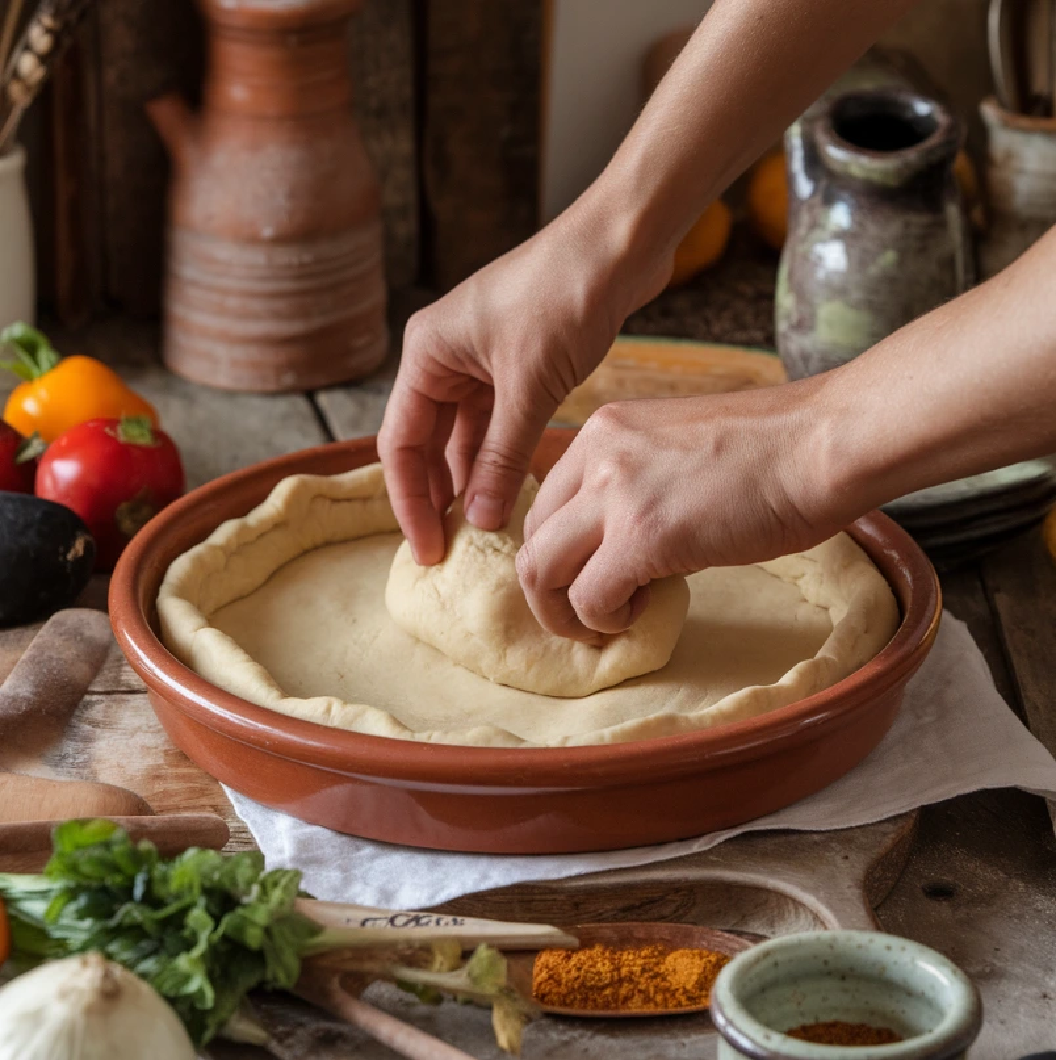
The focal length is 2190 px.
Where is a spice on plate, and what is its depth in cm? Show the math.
Pixel: (624, 979)
Endpoints: (532, 979), (721, 968)
Span in pixels = sqrt((721 - 532)^2 + (979 - 968)^2) = 189 px
Physical span ≈ 6.4 cm
Depth = focal length * physical span / span in pixels = 2190 * 6.4 / 189 = 74.2 cm
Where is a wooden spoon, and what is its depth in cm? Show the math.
Pixel: (439, 927)
Endpoints: (297, 906), (578, 943)
Span in pixels = sqrt((578 - 297)^2 + (943 - 906)^2) = 283 px
Physical span ≈ 9.3 cm
Depth = focal length * physical span / span in pixels = 2190 * 9.3 / 283 = 72.0 cm
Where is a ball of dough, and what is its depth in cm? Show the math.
Pixel: (506, 621)
Endpoints: (390, 574), (666, 661)
Span in pixels = sqrt((666 - 390)^2 + (661 - 574)^2) = 289 px
Physical span ≈ 11.6 cm
Depth = focal length * physical span / span in pixels = 2190 * 11.6 / 289 = 87.9 cm
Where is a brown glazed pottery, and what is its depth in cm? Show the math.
Pixel: (511, 778)
Endpoints: (143, 679), (872, 745)
Span in pixels = sqrt((872 - 143)^2 + (745 - 679)^2) = 732 px
Physical span ≈ 26.2 cm
Depth = focal length * physical span / span in pixels = 2190 * 26.2 / 732 = 78.4 cm
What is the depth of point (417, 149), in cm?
149.5
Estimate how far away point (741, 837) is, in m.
0.800
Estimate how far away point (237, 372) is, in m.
1.320
